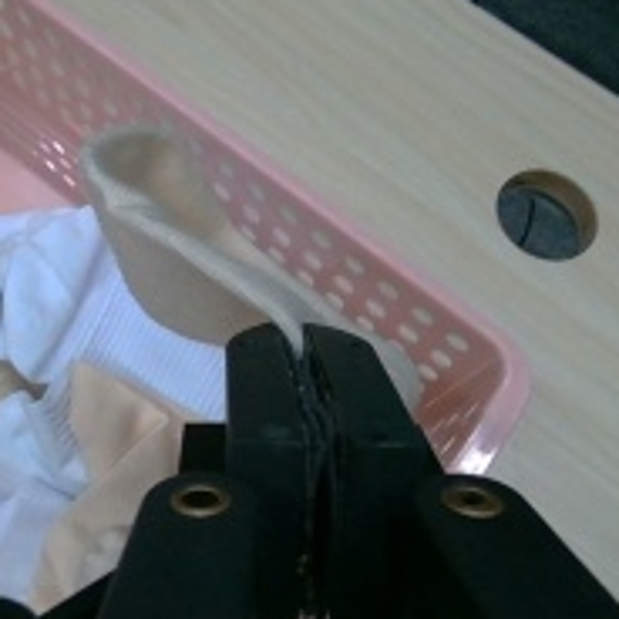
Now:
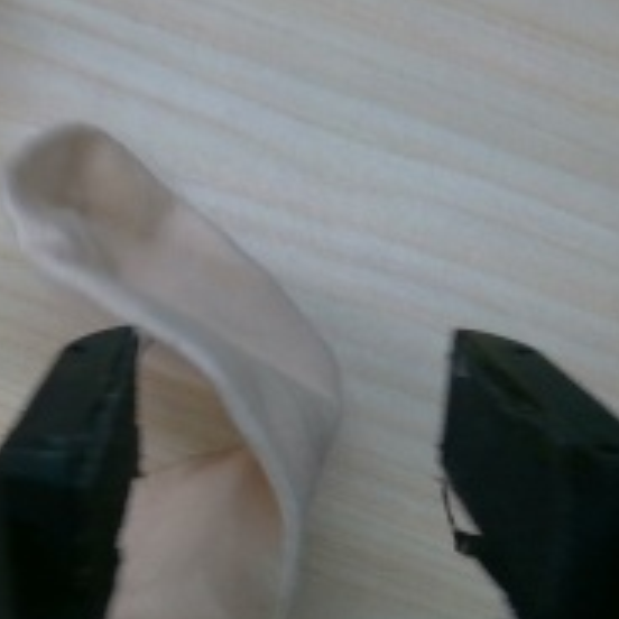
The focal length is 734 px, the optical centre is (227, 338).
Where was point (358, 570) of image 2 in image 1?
out of view
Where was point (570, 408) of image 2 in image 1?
on the gripper
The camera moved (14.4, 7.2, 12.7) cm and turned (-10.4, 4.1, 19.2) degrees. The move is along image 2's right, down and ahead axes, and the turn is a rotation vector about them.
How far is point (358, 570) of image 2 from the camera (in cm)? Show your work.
In image 1: out of view, so can't triangulate
Depth by eye: about 16.9 cm
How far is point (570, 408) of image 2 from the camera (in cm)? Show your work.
In image 1: it moves with the camera, so can't triangulate
Depth by eye: about 7.8 cm
